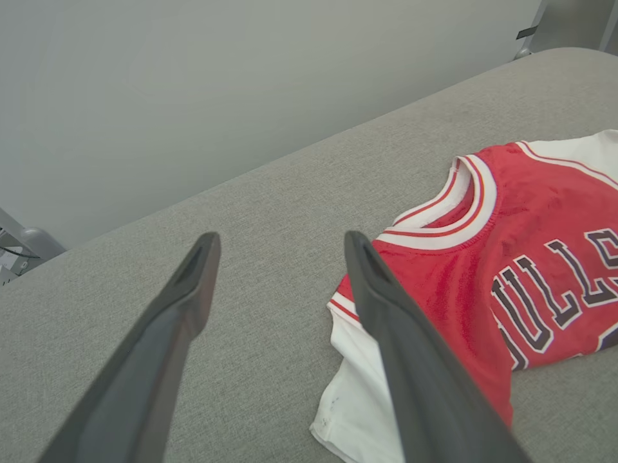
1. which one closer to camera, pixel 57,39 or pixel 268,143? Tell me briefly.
Pixel 57,39 is closer to the camera.
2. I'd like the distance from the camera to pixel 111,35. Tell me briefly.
0.376 metres or so.
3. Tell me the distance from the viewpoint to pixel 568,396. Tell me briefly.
0.241 metres.
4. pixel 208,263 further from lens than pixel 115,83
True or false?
False
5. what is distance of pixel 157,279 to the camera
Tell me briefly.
Approximately 0.303 metres.
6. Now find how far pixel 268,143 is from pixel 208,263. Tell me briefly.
Just about 0.580 metres.
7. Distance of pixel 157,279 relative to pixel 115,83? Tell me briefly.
That's roughly 0.319 metres.
